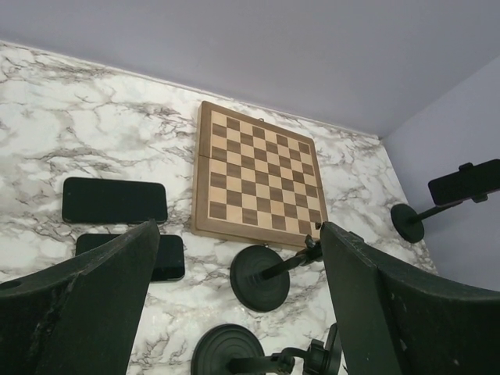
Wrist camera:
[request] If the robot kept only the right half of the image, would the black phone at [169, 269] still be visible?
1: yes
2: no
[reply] 2
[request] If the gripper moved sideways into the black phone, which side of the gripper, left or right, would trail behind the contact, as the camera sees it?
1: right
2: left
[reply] 1
